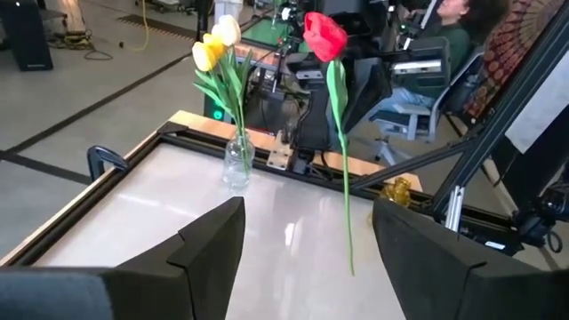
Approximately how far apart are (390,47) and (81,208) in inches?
22.37

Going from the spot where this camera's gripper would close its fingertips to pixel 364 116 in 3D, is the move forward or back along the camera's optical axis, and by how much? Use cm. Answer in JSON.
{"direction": "forward", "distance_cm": 20.4}

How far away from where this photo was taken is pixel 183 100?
287.1cm

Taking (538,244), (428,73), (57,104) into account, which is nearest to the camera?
(428,73)

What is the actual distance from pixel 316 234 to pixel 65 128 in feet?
7.62

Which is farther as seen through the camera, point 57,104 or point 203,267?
point 57,104

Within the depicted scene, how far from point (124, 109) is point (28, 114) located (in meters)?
0.65

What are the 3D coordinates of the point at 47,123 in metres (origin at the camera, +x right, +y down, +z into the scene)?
(-1.786, -0.294, 2.130)

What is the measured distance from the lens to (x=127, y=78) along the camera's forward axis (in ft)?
9.81

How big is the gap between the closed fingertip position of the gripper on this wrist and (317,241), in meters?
0.51

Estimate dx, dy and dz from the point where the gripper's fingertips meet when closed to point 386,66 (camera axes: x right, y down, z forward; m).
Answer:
(0.094, -0.120, 0.190)

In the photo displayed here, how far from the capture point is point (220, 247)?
0.252ft

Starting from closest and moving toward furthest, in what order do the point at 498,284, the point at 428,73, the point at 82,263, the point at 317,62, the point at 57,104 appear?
the point at 498,284 < the point at 428,73 < the point at 317,62 < the point at 82,263 < the point at 57,104

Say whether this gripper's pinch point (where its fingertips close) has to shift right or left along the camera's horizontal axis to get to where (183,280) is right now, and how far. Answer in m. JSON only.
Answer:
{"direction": "left", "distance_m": 0.030}

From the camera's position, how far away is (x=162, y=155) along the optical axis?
27.90 inches

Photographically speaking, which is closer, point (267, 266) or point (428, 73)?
point (428, 73)

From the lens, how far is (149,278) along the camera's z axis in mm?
44

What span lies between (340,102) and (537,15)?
11.498 ft

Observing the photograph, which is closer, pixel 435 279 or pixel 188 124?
pixel 435 279

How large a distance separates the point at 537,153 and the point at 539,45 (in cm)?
240.8

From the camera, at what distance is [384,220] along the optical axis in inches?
3.74

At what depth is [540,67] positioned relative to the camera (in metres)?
0.52

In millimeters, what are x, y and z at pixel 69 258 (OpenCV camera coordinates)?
(-345, 153, 454)

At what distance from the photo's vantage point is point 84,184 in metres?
1.73

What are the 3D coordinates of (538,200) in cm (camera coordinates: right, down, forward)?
(61.1, 9.2, 69.1)

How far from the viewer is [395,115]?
2.10 metres

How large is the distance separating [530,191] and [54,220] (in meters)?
3.09
